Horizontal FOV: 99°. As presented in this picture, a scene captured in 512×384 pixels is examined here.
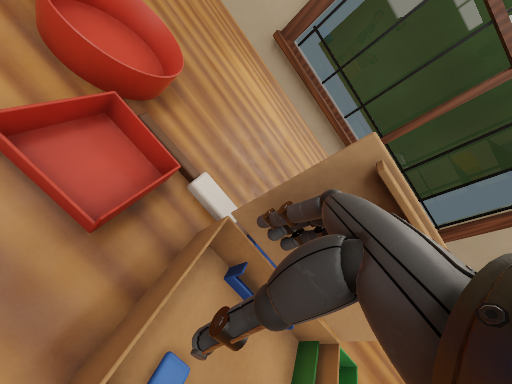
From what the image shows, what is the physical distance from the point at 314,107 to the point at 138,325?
1.803 metres

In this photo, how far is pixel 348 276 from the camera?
72 millimetres

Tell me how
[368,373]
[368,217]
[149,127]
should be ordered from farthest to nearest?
1. [368,373]
2. [149,127]
3. [368,217]

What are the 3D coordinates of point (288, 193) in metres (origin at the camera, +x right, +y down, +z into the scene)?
(0.028, 0.001, 0.192)

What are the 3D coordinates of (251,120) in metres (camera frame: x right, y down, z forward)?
(-0.010, -0.161, 0.494)

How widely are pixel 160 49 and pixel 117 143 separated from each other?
186 millimetres

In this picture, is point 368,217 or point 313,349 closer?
point 368,217

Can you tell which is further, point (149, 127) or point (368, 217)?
point (149, 127)

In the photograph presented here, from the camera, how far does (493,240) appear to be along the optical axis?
68.40 inches

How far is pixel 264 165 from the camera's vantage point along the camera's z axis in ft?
1.477

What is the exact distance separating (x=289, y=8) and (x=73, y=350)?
1.881 m

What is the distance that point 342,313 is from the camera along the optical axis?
0.248m

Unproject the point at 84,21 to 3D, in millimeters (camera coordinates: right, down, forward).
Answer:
(-208, -207, 267)

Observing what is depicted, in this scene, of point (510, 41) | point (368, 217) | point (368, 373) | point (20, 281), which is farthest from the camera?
point (510, 41)

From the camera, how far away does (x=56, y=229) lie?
17.3 cm

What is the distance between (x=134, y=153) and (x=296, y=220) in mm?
203

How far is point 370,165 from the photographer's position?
0.156m

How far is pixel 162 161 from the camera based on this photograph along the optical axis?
0.249 meters

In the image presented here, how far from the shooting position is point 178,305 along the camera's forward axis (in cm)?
21.2

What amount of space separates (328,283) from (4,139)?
0.766 feet

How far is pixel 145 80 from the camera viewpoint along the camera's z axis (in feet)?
0.835

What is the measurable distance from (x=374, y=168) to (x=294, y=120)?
596 millimetres

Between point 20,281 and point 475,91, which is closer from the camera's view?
point 20,281
